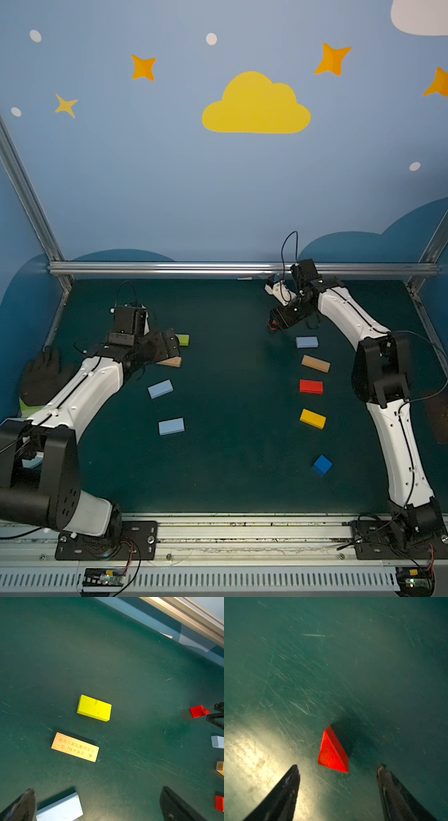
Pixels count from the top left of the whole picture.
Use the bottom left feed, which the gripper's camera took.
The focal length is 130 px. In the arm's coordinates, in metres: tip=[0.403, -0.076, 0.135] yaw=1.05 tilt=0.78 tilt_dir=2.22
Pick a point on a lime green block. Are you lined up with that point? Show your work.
Lime green block: at (94, 708)
Where the gripper would land if it went straight down: (72, 763)
Error right in the image ≈ 0.031 m
Error up in the image ≈ 0.086 m
Image right, in the arm's axes = (cos(yaw), sin(yaw)) = (cos(1.05), sin(1.05)) = (0.498, 0.867)
Image up, in the arm's axes = (-sin(yaw), cos(yaw)) = (-0.867, 0.498)
Move = error right * image right + error up * image up = 0.031 * (0.498, 0.867) + 0.086 * (-0.867, 0.498) = (-0.059, 0.070) m
Goal = tip + move = (0.403, -0.076) + (-0.059, 0.070) = (0.344, -0.006) m
Length of the move = sqrt((-0.059)^2 + 0.070^2) = 0.092 m
Lined up (within 0.02 m)? 0.092 >= 0.02, so no
